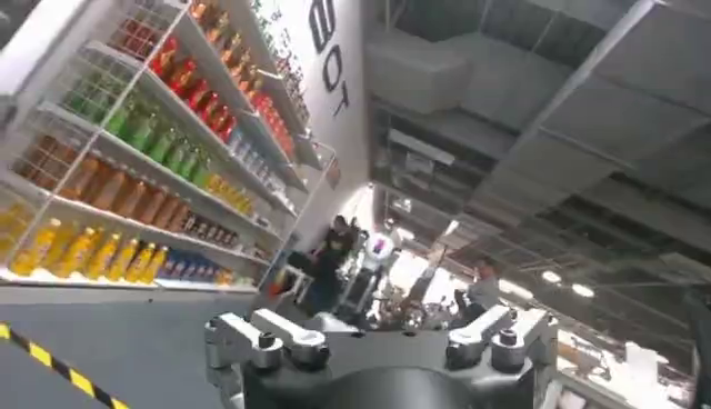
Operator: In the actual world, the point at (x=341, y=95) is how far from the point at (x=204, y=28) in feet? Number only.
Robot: 9.5
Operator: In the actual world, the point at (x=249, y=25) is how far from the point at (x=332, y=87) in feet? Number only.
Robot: 7.7
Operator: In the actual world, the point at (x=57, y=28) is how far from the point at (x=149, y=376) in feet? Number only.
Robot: 4.4
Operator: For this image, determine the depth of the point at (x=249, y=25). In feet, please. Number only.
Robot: 6.1
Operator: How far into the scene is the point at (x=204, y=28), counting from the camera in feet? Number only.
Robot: 5.4
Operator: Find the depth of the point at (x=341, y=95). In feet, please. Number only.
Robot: 14.6
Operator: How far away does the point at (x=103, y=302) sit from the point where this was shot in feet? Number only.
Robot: 6.2
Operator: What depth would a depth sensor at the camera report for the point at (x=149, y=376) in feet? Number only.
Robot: 4.8
